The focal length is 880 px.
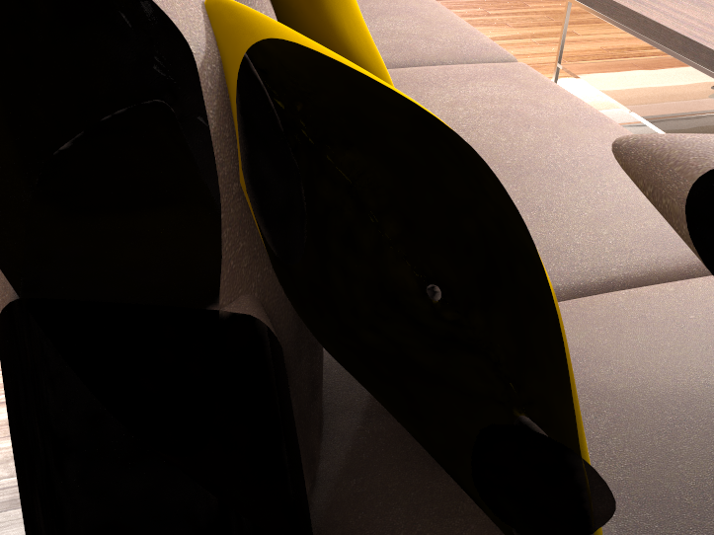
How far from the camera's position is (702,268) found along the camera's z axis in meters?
1.41

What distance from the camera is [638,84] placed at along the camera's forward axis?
2971mm

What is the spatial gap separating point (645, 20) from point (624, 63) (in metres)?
0.54

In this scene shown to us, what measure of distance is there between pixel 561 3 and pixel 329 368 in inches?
165

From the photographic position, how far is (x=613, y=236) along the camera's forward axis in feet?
4.75

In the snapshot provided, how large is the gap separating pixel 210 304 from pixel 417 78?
4.22 ft

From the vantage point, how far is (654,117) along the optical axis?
8.90 feet

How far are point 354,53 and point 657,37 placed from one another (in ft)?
3.96

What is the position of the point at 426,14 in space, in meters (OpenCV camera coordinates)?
(0.20, -0.71, 2.50)

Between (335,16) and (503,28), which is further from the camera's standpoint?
(503,28)

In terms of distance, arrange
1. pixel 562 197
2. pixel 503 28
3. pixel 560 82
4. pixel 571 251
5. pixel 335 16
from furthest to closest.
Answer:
pixel 503 28 > pixel 560 82 > pixel 335 16 > pixel 562 197 > pixel 571 251

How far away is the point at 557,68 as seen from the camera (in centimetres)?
311

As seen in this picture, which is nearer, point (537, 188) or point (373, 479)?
point (373, 479)

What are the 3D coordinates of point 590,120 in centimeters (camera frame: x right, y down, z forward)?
(50, -31, 187)

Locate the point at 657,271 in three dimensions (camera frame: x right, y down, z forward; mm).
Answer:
(477, 7, 1386)

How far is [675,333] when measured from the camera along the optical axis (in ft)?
3.92

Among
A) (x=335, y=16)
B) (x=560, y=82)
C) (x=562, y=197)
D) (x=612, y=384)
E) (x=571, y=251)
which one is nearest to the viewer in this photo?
(x=612, y=384)

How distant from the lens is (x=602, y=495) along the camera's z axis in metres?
0.86

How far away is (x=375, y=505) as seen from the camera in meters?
0.93

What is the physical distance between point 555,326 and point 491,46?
1508 mm

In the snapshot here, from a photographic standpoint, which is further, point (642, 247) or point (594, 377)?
point (642, 247)

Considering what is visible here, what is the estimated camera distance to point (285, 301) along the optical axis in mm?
961

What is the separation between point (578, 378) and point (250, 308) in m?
0.46
